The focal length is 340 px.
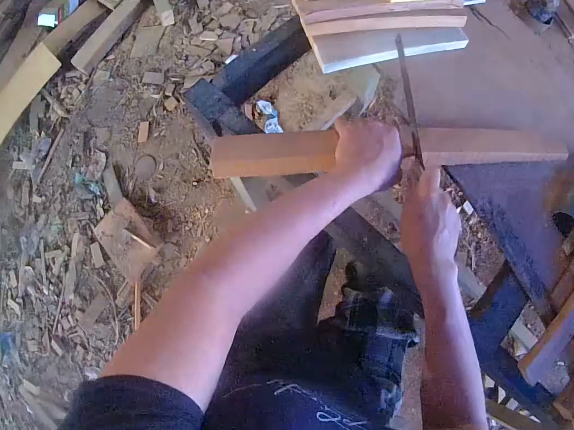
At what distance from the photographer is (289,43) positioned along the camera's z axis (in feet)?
1.812

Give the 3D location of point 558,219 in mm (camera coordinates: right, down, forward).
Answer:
(412, 8, 393)

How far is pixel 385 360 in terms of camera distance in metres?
0.500

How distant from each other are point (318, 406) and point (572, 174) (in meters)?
0.525

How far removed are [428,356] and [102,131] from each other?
141.4cm

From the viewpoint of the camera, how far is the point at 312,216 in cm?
33.1

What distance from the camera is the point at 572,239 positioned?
37.6 cm

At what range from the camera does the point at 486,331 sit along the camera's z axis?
15.04 inches

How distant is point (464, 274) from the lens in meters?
0.992

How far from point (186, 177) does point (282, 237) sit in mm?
955

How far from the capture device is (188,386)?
0.191m

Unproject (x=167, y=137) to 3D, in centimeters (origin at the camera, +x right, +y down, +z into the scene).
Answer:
(-46.4, -29.6, 122.8)

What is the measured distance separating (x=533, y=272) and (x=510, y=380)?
0.532 ft

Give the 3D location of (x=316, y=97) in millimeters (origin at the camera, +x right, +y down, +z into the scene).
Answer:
(104, -433, 1192)

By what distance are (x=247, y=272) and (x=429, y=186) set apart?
235 mm

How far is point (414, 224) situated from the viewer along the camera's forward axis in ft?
1.183

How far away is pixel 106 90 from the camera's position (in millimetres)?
1305

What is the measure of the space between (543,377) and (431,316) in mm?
233
